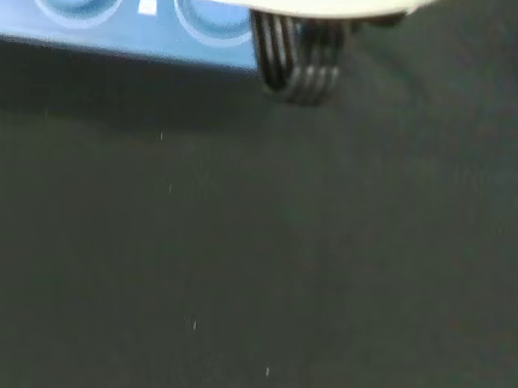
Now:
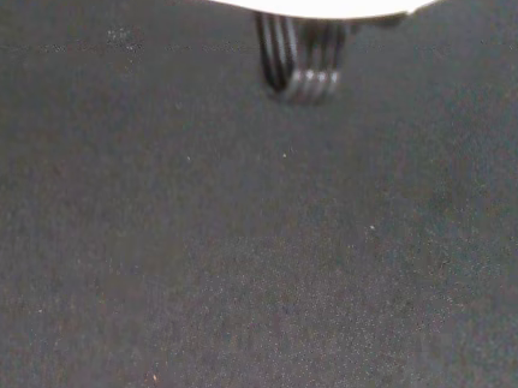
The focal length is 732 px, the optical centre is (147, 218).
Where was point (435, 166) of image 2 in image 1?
[299, 324]
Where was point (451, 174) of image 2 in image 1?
[312, 329]
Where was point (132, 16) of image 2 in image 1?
[68, 239]
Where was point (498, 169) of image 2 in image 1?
[345, 322]
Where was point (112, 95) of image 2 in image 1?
[57, 295]
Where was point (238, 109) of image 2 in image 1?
[150, 297]
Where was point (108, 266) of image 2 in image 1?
out of view
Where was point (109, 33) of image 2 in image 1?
[53, 252]
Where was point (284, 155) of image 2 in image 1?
[188, 326]
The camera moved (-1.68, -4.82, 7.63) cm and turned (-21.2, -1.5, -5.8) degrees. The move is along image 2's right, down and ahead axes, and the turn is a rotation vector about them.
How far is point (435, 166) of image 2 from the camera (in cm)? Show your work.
In image 1: (299, 324)
Lens distortion: small
With the camera's turn undone = (299, 324) rotated by (21.2, 1.5, 5.8) degrees = (323, 66)
Parallax in x = 323 - 435 = -112 px
Pixels from centre = 323 - 147 = 176 px
Depth = (focal length × move right - pixels from centre × move ahead) / parallax = (732 × (-1.68) - 176 × 7.63) / (-112) = (-1229.76 - 1342.88) / (-112) = -2572.64 / (-112) = 23.0 cm
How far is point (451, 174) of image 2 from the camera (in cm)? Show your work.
In image 1: (312, 329)
Lens distortion: small
With the camera's turn undone = (312, 329) rotated by (21.2, 1.5, 5.8) degrees = (336, 73)
Parallax in x = 336 - 451 = -115 px
Pixels from centre = 336 - 147 = 189 px
Depth = (focal length × move right - pixels from centre × move ahead) / parallax = (732 × (-1.68) - 189 × 7.63) / (-115) = (-1229.76 - 1442.07) / (-115) = -2671.83 / (-115) = 23.2 cm
